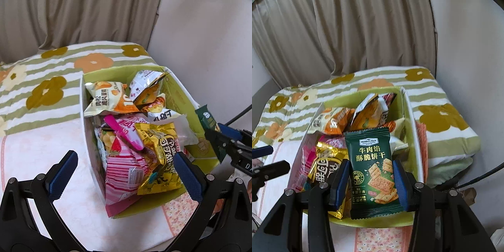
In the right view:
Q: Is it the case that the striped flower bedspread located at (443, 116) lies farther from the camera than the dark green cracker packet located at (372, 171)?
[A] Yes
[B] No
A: A
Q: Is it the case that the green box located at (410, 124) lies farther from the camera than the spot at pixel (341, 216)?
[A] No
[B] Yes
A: B
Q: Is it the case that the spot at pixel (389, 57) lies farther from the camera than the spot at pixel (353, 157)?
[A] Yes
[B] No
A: A
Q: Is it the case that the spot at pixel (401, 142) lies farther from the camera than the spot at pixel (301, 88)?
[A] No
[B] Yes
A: A
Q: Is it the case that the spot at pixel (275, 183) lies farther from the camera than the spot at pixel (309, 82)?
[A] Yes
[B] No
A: B
